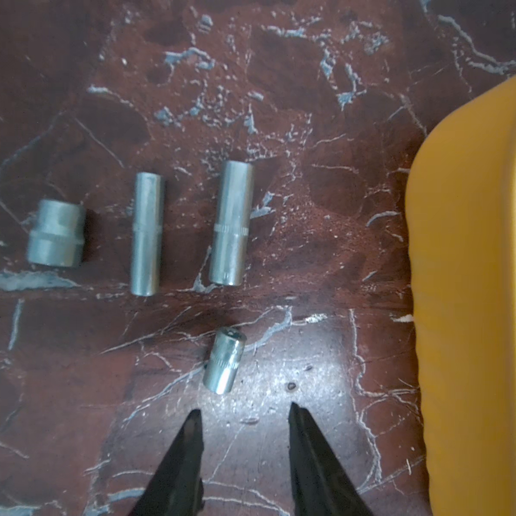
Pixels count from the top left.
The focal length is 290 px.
[request] how far do the fingers have to go forward to get to the slim long socket at column 149, row 188
[reply] 2.1 inches from the fingertips.
[request] left or right of the jaws: the slim long socket at column 149, row 188
[reply] Easy: left.
[request] How far ahead along the tool axis is the short socket at column 57, row 241 from the TCP?
[reply] Still 1.5 inches.
